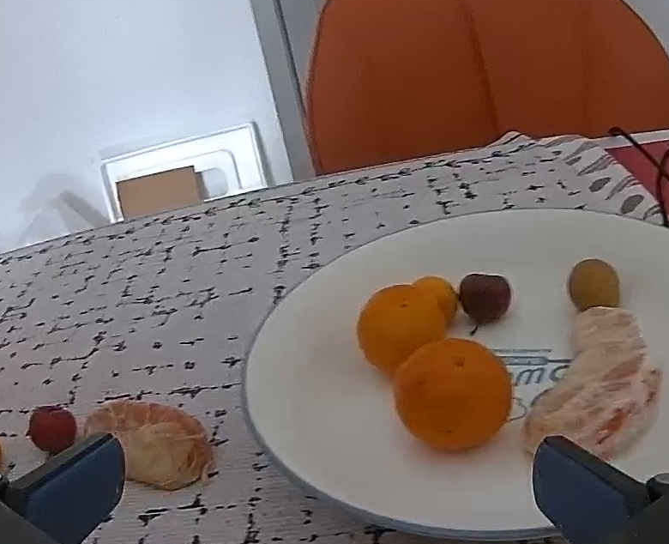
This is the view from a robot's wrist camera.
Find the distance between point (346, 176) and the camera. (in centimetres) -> About 55.0 cm
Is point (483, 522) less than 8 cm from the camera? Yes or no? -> No
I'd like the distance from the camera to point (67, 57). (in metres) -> About 1.663 m
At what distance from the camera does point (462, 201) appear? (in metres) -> About 0.439 m
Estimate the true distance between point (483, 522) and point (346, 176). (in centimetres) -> About 41.6 cm
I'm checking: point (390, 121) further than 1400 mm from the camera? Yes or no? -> No
